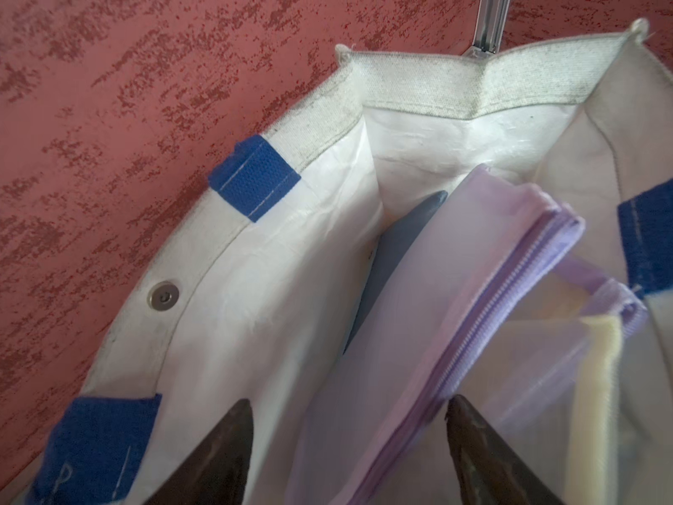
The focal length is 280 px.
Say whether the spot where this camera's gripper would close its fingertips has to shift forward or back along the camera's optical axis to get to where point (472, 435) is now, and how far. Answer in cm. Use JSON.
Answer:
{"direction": "back", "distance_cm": 2.0}

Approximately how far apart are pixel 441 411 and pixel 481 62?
0.464 feet

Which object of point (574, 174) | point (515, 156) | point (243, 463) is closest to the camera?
point (243, 463)

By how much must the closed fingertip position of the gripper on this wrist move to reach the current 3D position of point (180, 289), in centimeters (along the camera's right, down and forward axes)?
(-9.2, -3.0, 6.8)

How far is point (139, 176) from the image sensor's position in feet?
0.87

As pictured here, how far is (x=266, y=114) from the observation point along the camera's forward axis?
310mm

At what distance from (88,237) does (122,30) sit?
16.5cm

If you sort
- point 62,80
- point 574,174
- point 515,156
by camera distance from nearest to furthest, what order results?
point 574,174
point 515,156
point 62,80

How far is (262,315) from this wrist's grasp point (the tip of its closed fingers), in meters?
0.14

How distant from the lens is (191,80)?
0.808 ft

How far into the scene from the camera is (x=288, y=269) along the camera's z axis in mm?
216

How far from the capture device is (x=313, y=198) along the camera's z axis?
18.9 centimetres

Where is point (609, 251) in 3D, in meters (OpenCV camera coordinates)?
(0.118, -0.001, 0.116)

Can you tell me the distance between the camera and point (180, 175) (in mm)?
290

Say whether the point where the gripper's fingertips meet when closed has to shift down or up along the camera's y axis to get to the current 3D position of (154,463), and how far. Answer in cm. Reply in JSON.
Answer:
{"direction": "down", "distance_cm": 4.6}

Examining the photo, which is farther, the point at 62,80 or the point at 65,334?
the point at 65,334

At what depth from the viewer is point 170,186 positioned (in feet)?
0.95

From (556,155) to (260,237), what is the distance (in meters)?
0.18

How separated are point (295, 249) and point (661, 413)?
190 mm

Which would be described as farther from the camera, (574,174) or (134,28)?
(134,28)

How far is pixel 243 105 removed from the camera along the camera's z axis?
289mm

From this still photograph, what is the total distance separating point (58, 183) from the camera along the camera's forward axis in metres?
0.23

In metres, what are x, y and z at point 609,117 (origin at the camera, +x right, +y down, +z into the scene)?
(0.126, -0.058, 0.123)

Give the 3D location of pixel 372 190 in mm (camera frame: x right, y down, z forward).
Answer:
(28, -45, 218)

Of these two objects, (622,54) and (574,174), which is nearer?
(622,54)

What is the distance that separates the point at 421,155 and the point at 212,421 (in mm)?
203

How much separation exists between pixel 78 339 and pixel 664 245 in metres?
0.47
